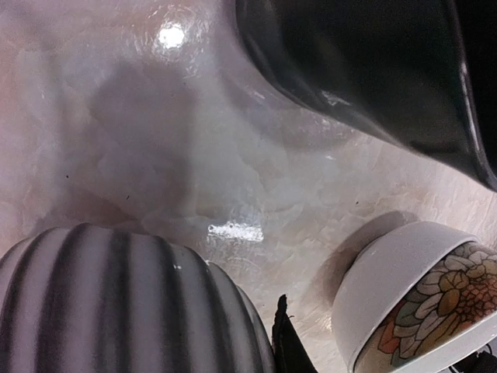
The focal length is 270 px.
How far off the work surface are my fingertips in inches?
1.5 inches
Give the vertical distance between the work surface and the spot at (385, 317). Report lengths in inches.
2.1 inches
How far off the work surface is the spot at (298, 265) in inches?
0.0 inches
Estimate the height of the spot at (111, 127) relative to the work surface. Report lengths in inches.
0.0 inches
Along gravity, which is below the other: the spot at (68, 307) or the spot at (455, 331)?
the spot at (68, 307)
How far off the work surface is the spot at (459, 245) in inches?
2.1 inches
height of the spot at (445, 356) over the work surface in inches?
2.9 inches
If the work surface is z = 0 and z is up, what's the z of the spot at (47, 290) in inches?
2.2 inches
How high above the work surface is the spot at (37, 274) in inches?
2.1 inches
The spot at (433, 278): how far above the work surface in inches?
2.3 inches
